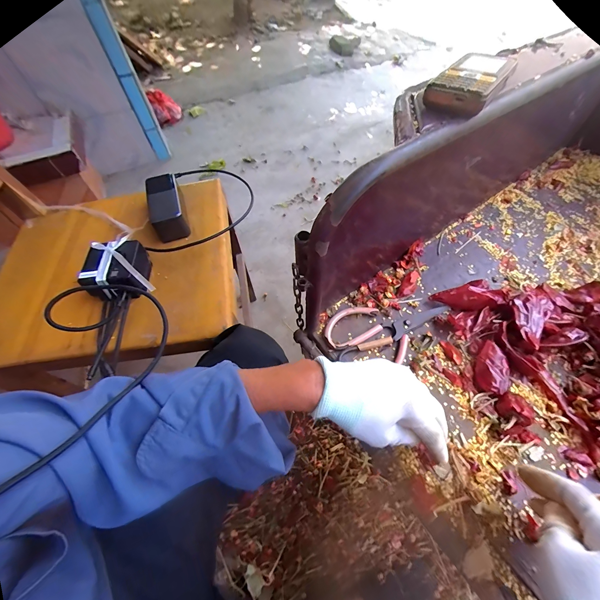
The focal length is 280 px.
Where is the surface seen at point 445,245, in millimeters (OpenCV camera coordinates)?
(255, -95, 486)

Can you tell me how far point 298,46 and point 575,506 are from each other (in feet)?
8.671

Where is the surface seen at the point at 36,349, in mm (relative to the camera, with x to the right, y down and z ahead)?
(-381, 72, 400)

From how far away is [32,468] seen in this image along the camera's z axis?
201 mm

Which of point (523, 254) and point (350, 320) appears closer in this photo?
point (350, 320)

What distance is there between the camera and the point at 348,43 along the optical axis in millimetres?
1969

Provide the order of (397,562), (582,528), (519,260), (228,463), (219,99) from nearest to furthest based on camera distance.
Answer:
(582,528), (228,463), (519,260), (397,562), (219,99)

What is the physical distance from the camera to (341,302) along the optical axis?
42.7 centimetres

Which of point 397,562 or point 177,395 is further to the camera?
point 397,562

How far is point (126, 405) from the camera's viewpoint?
0.273 meters

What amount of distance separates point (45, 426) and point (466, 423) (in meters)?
0.424

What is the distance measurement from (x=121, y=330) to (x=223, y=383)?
0.777ft

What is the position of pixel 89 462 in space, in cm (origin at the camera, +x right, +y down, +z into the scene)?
(-18.8, 14.5, 24.6)

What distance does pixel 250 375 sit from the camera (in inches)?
11.24

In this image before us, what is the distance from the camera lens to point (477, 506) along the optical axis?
272 millimetres

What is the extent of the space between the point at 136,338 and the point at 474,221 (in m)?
0.607

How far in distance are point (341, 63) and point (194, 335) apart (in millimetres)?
2247

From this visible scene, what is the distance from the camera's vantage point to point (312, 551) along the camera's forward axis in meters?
0.531

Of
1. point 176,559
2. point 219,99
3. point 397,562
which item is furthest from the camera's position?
point 219,99

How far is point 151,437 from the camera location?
0.859 ft

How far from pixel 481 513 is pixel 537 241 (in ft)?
1.469

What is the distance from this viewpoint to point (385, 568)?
522mm

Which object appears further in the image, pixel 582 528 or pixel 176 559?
pixel 176 559
